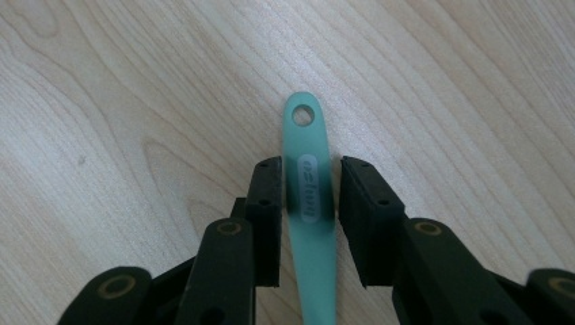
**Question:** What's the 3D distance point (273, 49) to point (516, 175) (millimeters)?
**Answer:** roughly 106 mm

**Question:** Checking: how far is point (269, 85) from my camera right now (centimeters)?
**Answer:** roughly 11.2 cm

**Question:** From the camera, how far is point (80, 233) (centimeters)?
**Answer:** roughly 11.5 cm

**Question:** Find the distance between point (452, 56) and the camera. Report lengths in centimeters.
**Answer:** roughly 11.1 cm

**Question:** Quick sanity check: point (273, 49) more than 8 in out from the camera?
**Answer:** no

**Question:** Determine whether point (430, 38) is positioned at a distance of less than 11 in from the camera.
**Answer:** yes

